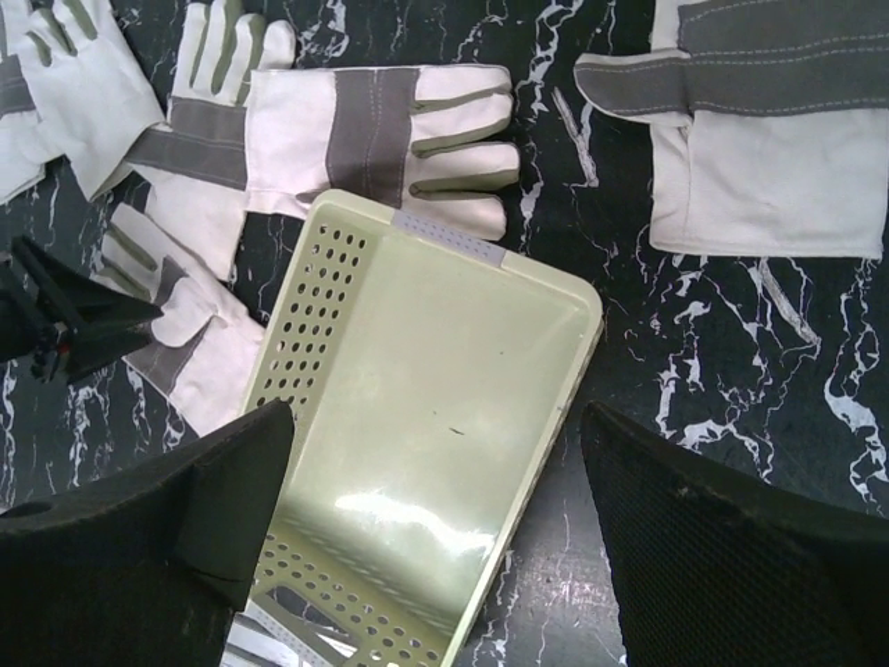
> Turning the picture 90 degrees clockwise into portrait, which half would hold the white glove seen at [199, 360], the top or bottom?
top
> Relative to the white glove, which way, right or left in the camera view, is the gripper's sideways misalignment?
right
